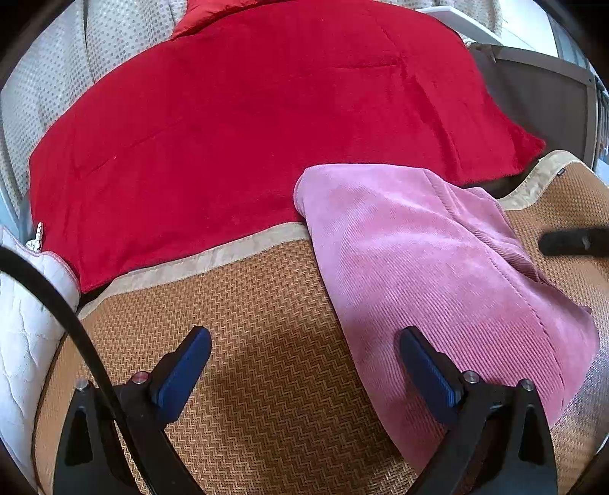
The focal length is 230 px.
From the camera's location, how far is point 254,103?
0.33m

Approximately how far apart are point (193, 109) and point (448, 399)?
494 millimetres

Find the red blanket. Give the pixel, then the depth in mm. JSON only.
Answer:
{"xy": [247, 114], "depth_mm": 330}

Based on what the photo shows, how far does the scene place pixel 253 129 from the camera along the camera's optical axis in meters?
0.33

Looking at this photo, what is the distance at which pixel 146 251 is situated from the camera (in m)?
0.35

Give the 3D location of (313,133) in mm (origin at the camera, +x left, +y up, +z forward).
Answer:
(-16, 203, 331)

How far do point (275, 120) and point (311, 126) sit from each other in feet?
0.20

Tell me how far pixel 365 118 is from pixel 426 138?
124mm

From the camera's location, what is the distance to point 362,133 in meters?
0.33

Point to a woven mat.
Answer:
[267,381]

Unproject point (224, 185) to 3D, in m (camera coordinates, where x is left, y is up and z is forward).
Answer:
(0.126, 0.121, 0.344)

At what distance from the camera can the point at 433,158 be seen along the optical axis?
35.1 cm

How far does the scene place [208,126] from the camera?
333 millimetres

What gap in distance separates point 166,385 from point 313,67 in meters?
0.47

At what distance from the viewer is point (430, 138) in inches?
13.54

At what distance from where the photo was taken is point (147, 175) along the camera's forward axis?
0.34 m
